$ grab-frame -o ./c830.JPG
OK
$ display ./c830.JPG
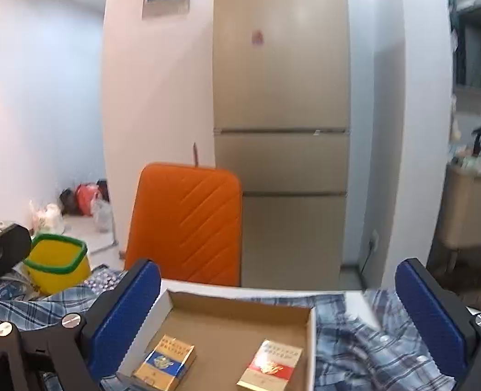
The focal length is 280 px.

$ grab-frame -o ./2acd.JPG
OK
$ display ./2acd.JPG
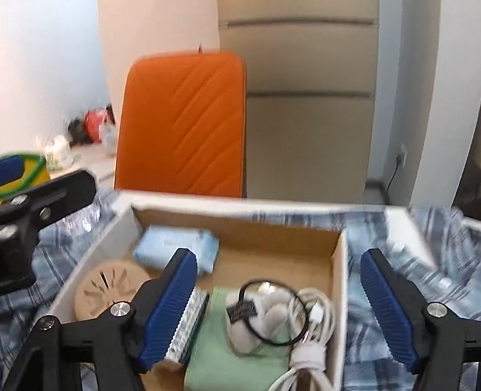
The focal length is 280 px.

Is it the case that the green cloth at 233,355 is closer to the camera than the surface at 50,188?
no
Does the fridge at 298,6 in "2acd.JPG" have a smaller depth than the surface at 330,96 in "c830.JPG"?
yes
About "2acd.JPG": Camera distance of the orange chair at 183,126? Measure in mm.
565 millimetres
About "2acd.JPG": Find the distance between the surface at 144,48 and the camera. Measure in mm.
1371 millimetres
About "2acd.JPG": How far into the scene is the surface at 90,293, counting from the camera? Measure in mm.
220 millimetres
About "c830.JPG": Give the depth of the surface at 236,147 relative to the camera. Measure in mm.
1063 millimetres
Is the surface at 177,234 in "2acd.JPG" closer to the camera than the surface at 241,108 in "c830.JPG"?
yes
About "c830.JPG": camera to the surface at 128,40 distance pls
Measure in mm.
1481 millimetres
